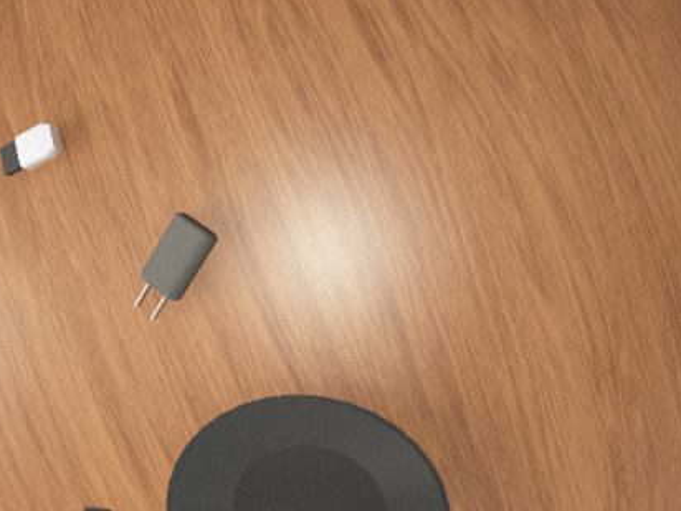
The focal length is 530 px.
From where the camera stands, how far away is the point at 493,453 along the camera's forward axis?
0.285 m

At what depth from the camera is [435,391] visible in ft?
0.942

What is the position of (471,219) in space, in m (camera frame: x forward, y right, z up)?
(0.284, 0.072, 0.020)

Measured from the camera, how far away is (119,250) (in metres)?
0.300

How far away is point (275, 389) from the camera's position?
294 mm

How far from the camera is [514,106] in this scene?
281mm

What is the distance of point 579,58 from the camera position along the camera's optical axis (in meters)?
0.277

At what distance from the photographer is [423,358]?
0.287m

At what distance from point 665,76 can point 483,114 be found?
125 mm

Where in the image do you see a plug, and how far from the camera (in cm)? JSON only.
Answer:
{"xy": [30, 149], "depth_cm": 29.0}

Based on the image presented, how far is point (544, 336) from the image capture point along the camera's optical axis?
282 mm

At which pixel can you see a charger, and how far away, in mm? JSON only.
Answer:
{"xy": [176, 260], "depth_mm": 281}

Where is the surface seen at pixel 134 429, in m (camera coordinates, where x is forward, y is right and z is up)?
(0.302, -0.127, -0.108)
